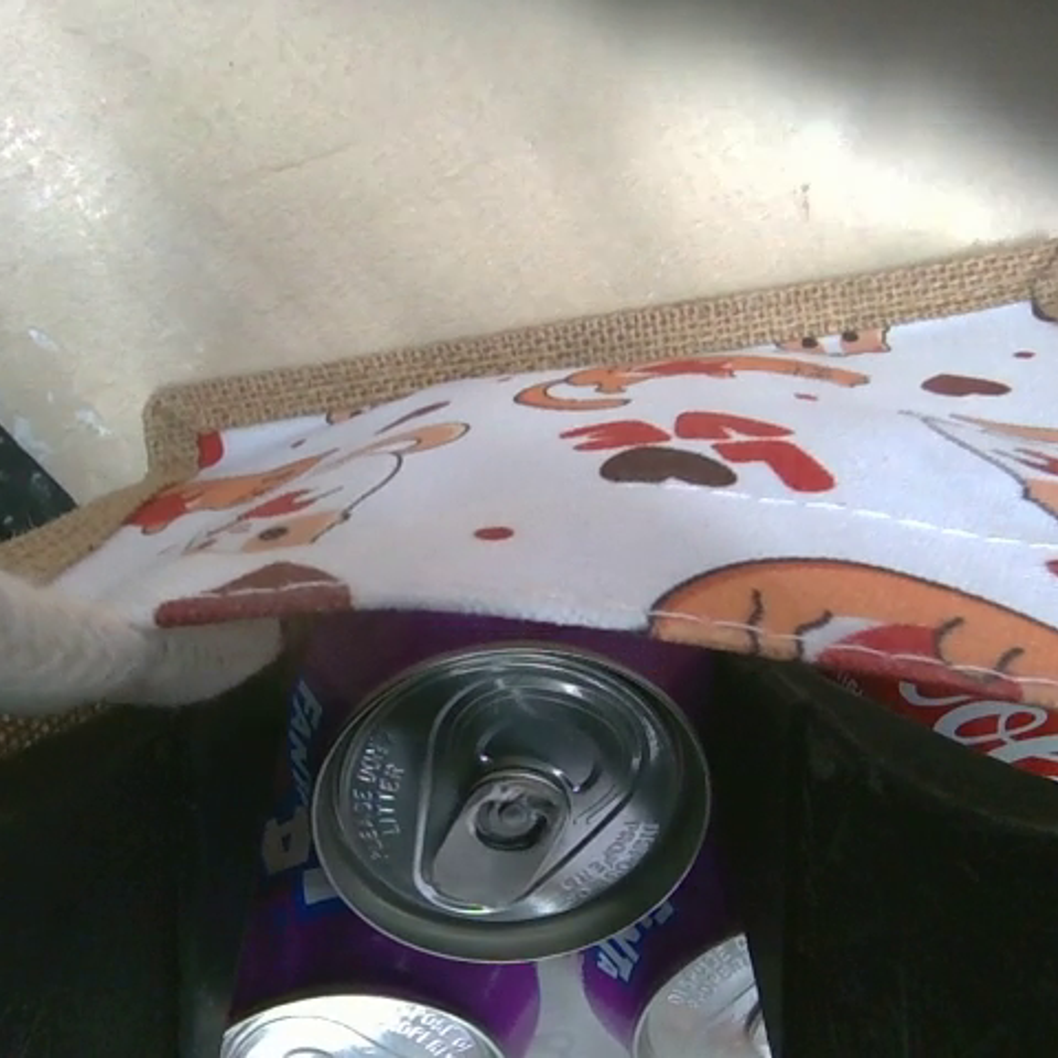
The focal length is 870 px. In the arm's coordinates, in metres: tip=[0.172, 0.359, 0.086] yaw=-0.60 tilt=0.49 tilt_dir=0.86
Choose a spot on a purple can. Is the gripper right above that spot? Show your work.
Purple can: pixel (311, 953)
Going straight down, the gripper lands at: (492, 632)
Gap right in the image ≈ -0.030 m
Gap up in the image ≈ -0.038 m
Image right, in the arm's axes = (cos(yaw), sin(yaw)) = (cos(-0.60), sin(-0.60)) = (0.825, -0.565)
Image up, in the arm's axes = (-sin(yaw), cos(yaw)) = (0.565, 0.825)
Move = gap right · image right + gap up · image up = -0.030 · (0.825, -0.565) + (-0.038) · (0.565, 0.825) = (-0.046, -0.014) m
Target = tip + move = (0.172, 0.359) + (-0.046, -0.014) = (0.126, 0.345) m
Distance to move = √((-0.046)² + (-0.014)²) = 0.048 m
Lined up (within 0.02 m)? 0.048 ≥ 0.02, so no
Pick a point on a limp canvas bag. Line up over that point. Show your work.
Limp canvas bag: pixel (966, 494)
Going straight down, the gripper lands at: (492, 632)
Gap right in the image ≈ 0.053 m
Gap up in the image ≈ 0.039 m
Image right, in the arm's axes = (cos(yaw), sin(yaw)) = (cos(-0.60), sin(-0.60)) = (0.825, -0.565)
Image up, in the arm's axes = (-sin(yaw), cos(yaw)) = (0.565, 0.825)
Move = gap right · image right + gap up · image up = 0.053 · (0.825, -0.565) + 0.039 · (0.565, 0.825) = (0.066, 0.002) m
Target = tip + move = (0.172, 0.359) + (0.066, 0.002) = (0.238, 0.361) m
Distance to move = √(0.066² + 0.002²) = 0.066 m
Lined up to begin with (within 0.02 m)? 0.066 ≥ 0.02, so no
